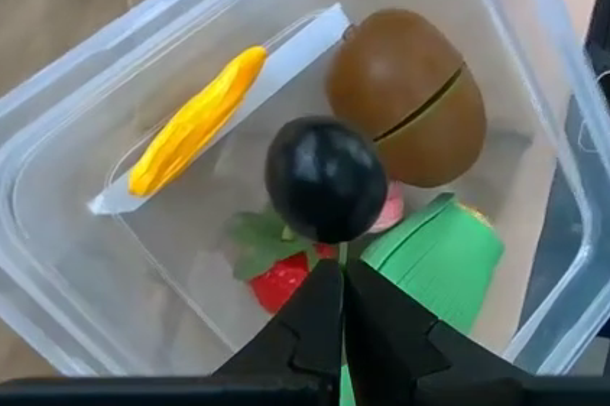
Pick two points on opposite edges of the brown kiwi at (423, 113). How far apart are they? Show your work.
Actual span: about 6.7 cm
Endpoints: (352, 31), (471, 168)
Span in the image = sqrt((471 - 352)^2 + (168 - 31)^2) = 181 px
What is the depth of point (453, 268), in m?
0.173
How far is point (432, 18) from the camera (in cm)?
21.0
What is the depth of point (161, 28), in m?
0.101
